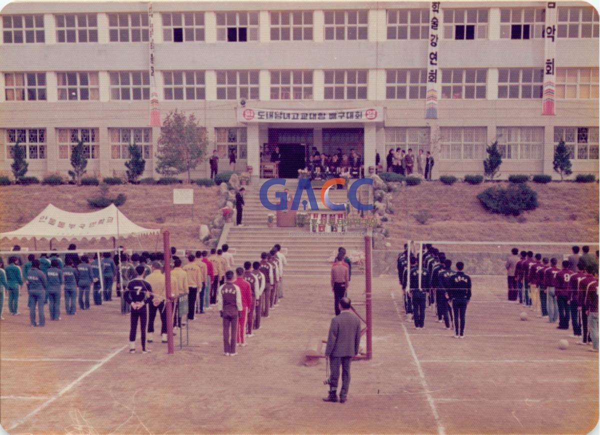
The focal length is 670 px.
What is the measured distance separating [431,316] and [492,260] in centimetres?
902

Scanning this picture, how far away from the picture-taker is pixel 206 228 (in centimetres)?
2952

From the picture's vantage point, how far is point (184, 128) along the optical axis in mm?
36500

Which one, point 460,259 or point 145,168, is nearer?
point 460,259

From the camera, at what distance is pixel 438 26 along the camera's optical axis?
3781 centimetres

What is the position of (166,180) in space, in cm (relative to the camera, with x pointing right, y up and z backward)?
(-711, 197, -3581)

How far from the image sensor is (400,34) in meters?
38.2

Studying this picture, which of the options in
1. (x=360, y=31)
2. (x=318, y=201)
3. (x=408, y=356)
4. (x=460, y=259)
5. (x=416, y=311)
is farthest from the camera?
(x=360, y=31)

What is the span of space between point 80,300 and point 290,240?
34.0 ft

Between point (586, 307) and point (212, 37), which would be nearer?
point (586, 307)

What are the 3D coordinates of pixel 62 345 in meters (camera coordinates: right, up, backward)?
(-5.27, -2.83, -14.95)

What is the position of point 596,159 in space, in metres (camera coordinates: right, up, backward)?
(16.83, 3.30, -38.28)

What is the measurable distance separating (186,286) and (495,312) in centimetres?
871

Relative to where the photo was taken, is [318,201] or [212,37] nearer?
[318,201]

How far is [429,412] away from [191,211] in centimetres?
2396

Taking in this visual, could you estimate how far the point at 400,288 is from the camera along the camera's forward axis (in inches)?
922

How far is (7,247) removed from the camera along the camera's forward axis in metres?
29.5

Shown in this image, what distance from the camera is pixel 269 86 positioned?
126 ft

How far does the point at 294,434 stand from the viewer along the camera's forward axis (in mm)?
9562

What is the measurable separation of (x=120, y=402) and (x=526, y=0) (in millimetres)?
19771

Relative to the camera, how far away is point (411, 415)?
402 inches

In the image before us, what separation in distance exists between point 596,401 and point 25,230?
57.3 ft

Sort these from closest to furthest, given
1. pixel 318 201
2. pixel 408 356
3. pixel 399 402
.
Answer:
pixel 399 402 < pixel 408 356 < pixel 318 201
